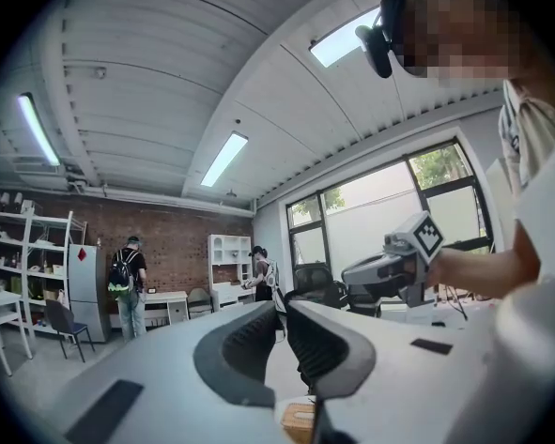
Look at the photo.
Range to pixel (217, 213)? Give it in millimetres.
Pixel (217, 213) has a depth from the camera of 3351 mm.
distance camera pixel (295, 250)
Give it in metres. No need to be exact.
The z-distance from the camera to pixel (295, 250) is 3.18 m.
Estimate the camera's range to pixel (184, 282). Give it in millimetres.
The distance between the lens and pixel (184, 282) is 2459 mm.
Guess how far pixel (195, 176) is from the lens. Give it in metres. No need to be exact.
The z-distance from the camera to pixel (195, 176) is 2.44 m.
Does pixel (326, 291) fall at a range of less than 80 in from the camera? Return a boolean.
true
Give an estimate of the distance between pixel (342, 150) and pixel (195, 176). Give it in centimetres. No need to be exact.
Between pixel (342, 150) and pixel (195, 176), the distance is 266 cm.
